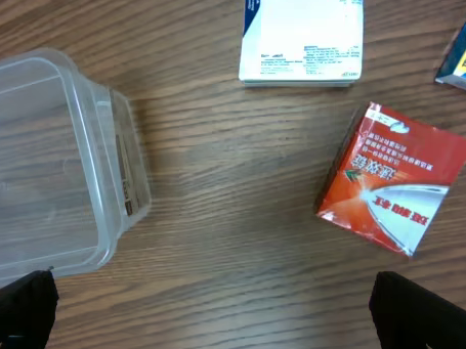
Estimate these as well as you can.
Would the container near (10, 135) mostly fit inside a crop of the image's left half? yes
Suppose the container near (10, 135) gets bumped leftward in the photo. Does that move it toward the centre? no
